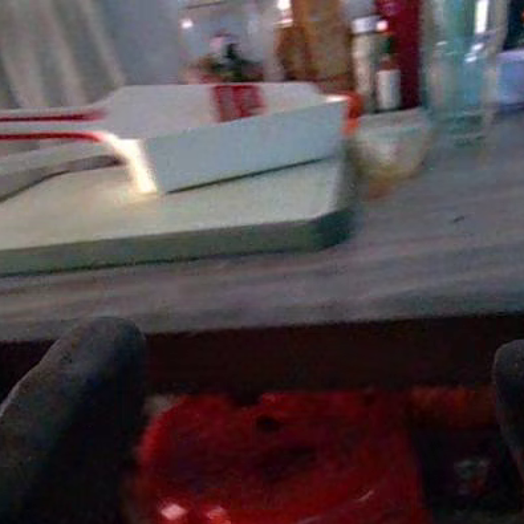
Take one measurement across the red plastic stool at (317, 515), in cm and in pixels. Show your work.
Actual size ≈ 31.1 cm
Edge pixels: (153, 519), (424, 513)
Apparent size = √((424 - 153)² + (519 - 513)²) = 271 px
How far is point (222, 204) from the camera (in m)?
0.44
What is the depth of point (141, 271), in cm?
39.9
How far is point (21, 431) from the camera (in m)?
0.07
